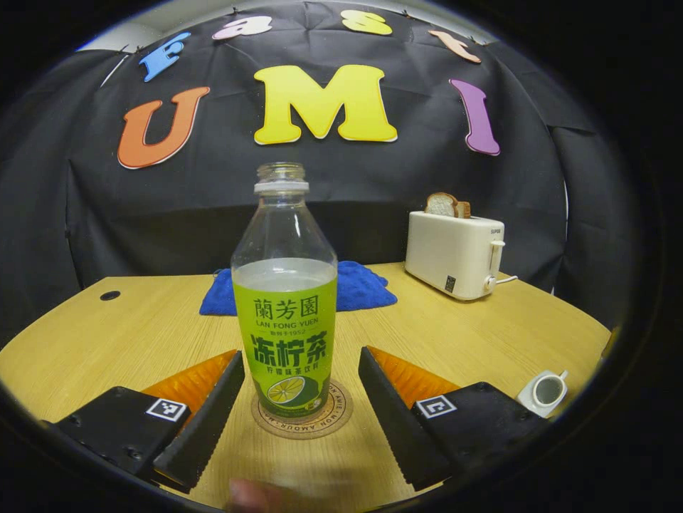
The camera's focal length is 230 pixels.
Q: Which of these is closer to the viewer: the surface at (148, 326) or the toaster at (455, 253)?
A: surface at (148, 326)
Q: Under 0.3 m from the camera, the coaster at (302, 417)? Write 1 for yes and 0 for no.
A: 1
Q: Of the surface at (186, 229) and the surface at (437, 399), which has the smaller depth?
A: surface at (437, 399)
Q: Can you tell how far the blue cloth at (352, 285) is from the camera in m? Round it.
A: 0.39
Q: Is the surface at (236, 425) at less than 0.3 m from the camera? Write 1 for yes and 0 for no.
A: 1
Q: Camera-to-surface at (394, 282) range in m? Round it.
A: 0.45
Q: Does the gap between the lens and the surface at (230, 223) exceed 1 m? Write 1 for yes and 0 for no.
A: 0
